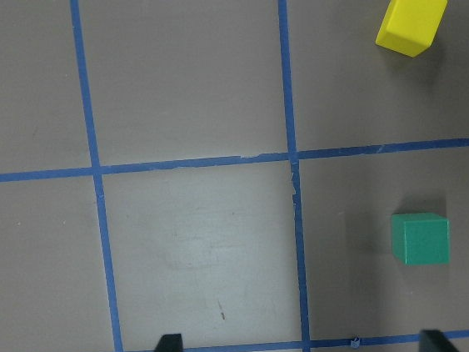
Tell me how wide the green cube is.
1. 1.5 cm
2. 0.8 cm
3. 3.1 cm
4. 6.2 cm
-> 4.
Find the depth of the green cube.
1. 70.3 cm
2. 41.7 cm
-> 2.
